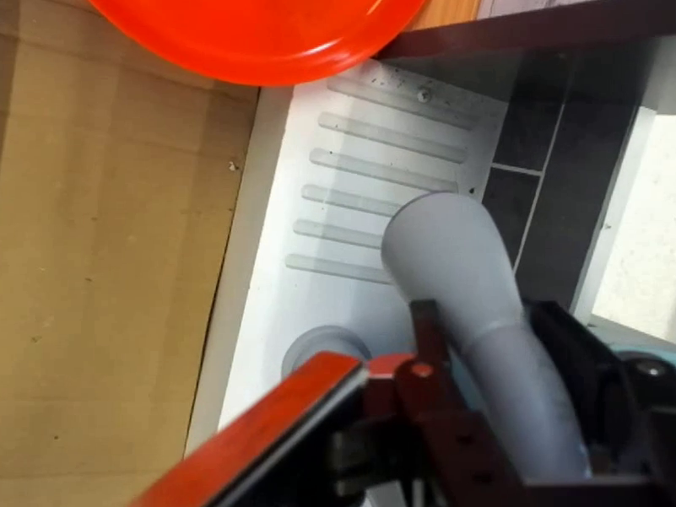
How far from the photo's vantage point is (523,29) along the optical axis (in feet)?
0.657

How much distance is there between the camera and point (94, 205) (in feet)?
1.244

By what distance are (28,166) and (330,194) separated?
6.80 inches

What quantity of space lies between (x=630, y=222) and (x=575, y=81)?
1.069 metres

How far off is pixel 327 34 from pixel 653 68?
156 mm

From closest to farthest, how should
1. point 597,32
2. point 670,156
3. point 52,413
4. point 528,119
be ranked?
1. point 597,32
2. point 528,119
3. point 52,413
4. point 670,156

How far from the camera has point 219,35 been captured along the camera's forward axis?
279 mm

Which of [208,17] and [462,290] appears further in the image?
[208,17]

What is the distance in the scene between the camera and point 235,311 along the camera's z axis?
344 mm

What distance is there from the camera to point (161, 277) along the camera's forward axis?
15.90 inches

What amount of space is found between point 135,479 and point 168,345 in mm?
96

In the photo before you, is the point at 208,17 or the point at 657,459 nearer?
the point at 657,459

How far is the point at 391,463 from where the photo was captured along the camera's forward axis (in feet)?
0.395

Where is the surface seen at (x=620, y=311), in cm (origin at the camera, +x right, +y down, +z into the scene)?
(57.5, 11.8, 121.2)

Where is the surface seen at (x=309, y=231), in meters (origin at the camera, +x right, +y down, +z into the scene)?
(-0.014, -0.011, 0.323)

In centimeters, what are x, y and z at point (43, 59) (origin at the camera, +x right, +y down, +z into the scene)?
(-15.7, -10.4, 35.1)

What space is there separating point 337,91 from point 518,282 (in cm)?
13.1

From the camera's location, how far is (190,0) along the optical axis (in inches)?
10.85

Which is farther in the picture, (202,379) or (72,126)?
(202,379)

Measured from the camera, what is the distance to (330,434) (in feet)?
0.372

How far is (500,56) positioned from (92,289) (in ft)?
0.926

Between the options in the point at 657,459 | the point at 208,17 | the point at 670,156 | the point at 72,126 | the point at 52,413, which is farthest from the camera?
the point at 670,156

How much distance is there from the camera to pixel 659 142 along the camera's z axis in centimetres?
116.8
